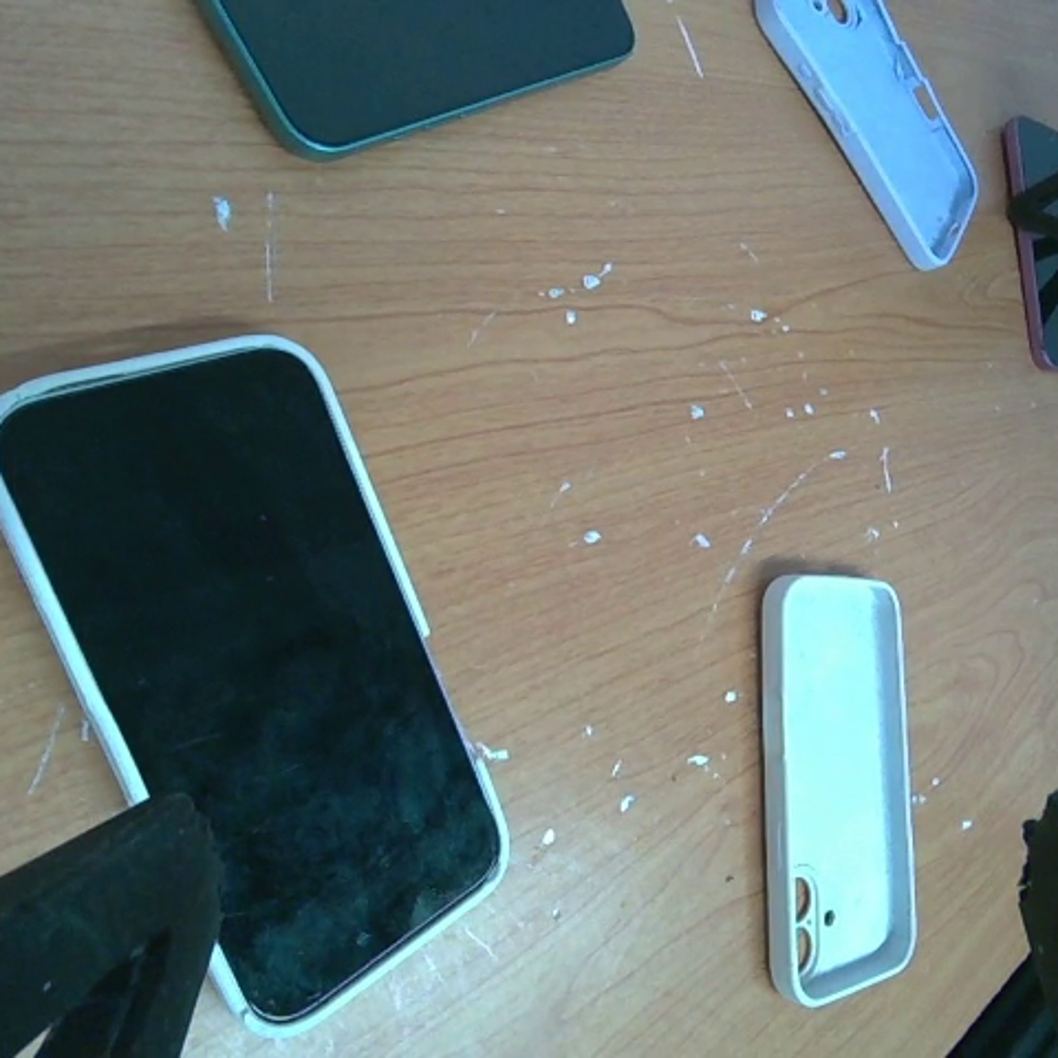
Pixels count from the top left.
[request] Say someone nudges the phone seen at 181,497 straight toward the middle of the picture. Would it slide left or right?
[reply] Right
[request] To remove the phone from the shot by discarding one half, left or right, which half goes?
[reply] Left
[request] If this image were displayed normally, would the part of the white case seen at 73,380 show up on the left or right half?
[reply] Left
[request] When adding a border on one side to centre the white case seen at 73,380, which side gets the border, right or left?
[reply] Left
